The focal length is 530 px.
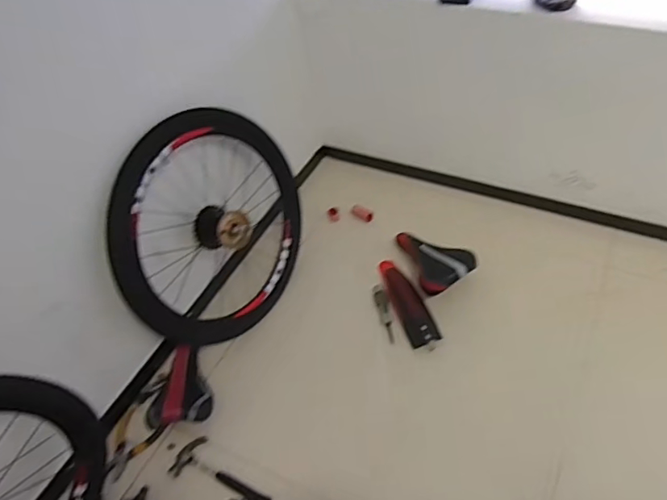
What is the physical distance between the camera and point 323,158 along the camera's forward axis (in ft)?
5.431

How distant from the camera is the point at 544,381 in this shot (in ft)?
3.745

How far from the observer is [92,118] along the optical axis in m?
0.999

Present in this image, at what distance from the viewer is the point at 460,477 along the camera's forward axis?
104.7 cm

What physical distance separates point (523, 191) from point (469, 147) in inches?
7.96

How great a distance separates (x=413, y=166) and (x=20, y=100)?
1103 millimetres

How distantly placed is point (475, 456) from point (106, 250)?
2.735ft

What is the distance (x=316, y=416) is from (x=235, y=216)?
0.481 meters

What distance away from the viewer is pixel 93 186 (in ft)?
3.324

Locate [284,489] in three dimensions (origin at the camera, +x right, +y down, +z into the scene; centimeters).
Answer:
(-9.7, 48.6, 108.4)

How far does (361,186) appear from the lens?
158.7 cm

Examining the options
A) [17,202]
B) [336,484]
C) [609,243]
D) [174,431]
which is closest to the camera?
[17,202]

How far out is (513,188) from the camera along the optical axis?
1502 mm

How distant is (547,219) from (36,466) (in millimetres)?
1265

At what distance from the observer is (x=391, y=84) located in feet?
5.147

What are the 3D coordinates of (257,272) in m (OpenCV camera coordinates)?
(-0.188, 0.058, 1.358)

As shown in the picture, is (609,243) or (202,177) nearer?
(202,177)

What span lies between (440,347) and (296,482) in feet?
1.400

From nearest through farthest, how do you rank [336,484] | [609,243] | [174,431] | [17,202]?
[17,202]
[336,484]
[174,431]
[609,243]

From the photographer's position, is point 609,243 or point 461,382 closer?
point 461,382

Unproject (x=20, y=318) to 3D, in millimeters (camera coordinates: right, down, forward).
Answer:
(-521, 116, 937)

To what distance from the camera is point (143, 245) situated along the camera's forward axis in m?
1.078

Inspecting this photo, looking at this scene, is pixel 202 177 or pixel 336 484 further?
pixel 202 177
